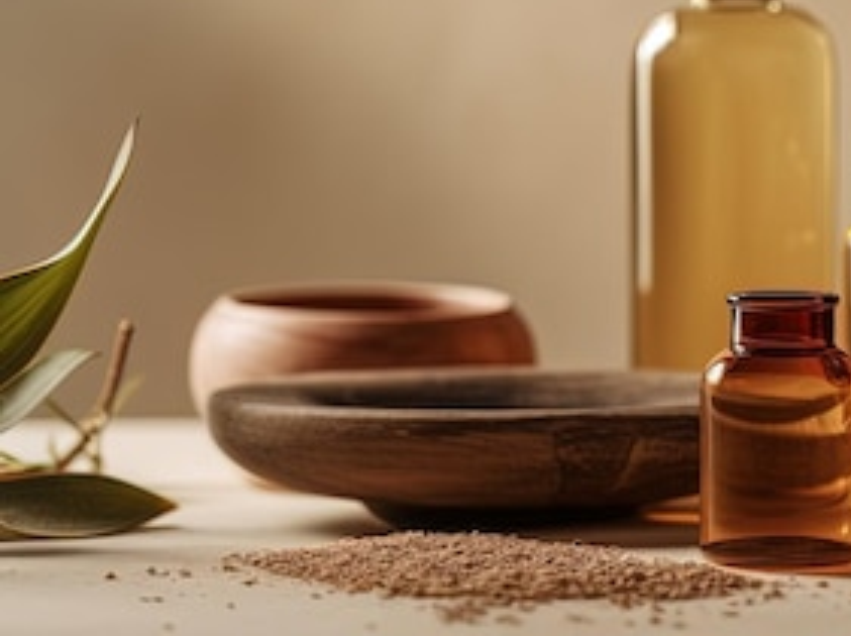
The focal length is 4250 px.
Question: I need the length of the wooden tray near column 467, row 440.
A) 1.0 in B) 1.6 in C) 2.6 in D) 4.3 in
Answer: D

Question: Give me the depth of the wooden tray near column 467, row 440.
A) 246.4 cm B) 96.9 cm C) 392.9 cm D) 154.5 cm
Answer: B

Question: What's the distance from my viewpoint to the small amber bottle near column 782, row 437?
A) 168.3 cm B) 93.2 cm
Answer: B

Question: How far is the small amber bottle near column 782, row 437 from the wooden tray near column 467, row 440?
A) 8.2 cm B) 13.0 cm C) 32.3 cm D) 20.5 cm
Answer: A

